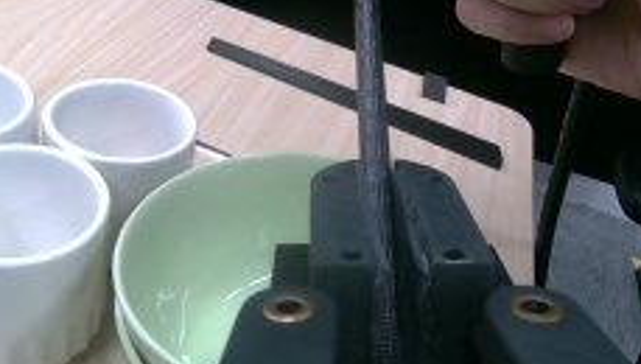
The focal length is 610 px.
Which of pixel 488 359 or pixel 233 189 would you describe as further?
pixel 233 189

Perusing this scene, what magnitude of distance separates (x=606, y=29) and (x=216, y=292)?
0.19 meters

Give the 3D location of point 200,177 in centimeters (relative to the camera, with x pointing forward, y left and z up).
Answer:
(22.9, 4.5, 0.2)

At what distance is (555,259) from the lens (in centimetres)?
148.9

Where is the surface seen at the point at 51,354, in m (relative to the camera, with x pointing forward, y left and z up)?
(0.224, 0.099, -0.064)

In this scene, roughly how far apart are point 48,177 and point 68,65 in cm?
19.7

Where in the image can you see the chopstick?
(370, 49)

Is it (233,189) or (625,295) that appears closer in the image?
(233,189)

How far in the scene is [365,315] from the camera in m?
0.08

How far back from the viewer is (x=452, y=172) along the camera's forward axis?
1.374ft

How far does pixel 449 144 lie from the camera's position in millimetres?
446

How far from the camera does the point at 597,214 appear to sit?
169.4 centimetres

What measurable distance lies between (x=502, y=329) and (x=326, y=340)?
2.0cm

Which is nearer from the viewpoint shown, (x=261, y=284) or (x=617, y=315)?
(x=261, y=284)

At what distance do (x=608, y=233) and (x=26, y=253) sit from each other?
165.5cm

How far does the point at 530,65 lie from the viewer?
24.4cm

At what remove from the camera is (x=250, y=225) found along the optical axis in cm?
24.9

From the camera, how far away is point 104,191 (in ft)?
0.73
